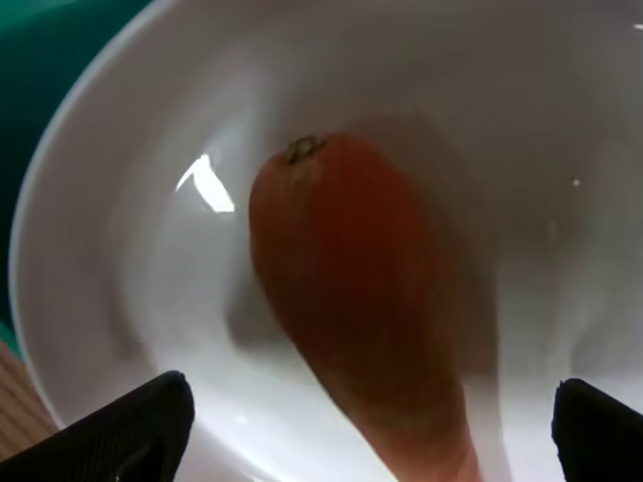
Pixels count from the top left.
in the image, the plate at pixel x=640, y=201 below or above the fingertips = above
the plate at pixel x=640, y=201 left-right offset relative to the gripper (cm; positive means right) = 5.6
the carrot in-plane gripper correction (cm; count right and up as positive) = [-0.2, 2.1]
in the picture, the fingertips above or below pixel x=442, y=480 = above
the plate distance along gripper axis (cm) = 1.3
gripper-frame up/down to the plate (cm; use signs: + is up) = 4.1
